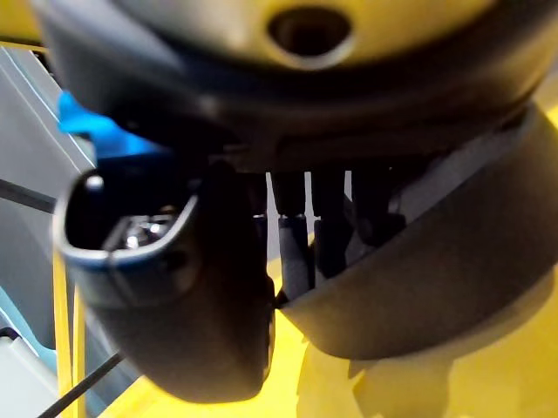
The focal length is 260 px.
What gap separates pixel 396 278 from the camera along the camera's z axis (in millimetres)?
83

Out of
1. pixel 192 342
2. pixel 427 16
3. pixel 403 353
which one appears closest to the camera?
pixel 427 16

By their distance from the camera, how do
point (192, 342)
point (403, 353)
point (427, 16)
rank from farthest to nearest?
point (403, 353) > point (192, 342) > point (427, 16)

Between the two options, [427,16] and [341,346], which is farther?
[341,346]

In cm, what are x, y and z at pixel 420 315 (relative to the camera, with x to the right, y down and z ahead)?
(4.8, 3.6, 9.2)

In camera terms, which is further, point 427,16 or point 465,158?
point 465,158

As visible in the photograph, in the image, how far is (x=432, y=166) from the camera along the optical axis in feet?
0.354

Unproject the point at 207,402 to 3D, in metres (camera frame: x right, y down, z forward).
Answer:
(-0.023, 0.056, 0.078)

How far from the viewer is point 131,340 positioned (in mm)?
60

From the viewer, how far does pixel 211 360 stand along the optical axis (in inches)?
2.64

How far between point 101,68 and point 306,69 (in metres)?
0.037

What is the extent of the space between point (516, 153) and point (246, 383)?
106 millimetres

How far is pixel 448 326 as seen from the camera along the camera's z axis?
3.64 inches

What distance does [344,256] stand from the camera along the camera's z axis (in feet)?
0.332

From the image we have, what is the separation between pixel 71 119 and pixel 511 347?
5.33 inches

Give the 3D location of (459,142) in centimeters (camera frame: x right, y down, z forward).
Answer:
(3.8, -1.5, 5.7)

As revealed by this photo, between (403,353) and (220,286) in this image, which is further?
(403,353)

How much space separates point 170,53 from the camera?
0.149 feet

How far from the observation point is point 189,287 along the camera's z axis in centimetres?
5.5

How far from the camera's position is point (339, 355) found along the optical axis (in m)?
0.107

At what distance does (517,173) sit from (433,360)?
69 millimetres

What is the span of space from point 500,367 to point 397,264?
46 millimetres
